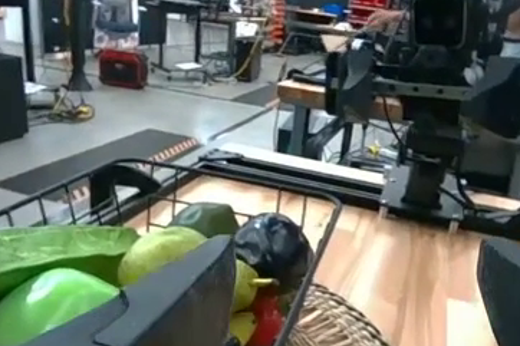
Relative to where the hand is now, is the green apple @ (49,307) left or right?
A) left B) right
A
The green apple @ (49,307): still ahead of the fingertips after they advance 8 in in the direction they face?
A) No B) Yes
A
